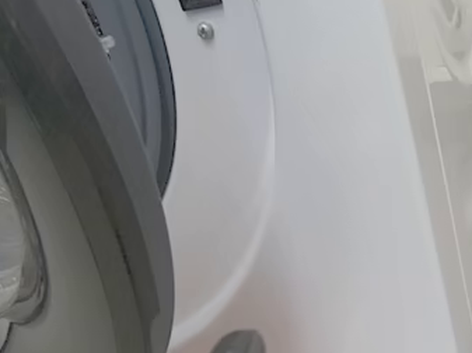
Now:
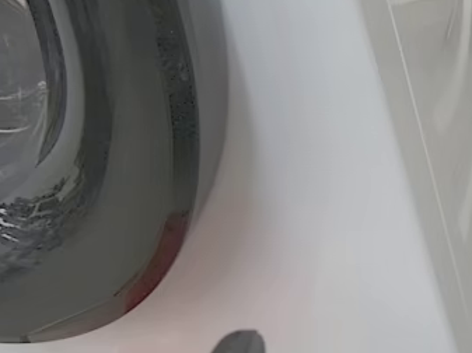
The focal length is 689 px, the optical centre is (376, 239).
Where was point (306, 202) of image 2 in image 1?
[339, 289]
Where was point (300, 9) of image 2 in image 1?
[350, 112]
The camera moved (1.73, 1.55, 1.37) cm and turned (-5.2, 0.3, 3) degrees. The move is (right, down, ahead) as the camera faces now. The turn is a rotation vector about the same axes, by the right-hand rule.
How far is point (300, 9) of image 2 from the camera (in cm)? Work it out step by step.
Match in image 1: (350, 112)
Lens distortion: small
Corrected for the turn = (350, 112) rotated by (5.2, -0.3, -3) degrees = (337, 48)
Parallax in y = 48 − 9 = 39 px
Pixels from centre = 48 − 239 = -191 px
Depth = (focal length × move down − pixels from centre × move ahead) ÷ parallax = (689 × 1.55 − (-191) × 1.37) ÷ 39 = (1067.95 − (-261.67)) ÷ 39 = 1329.62 ÷ 39 = 34.1 cm
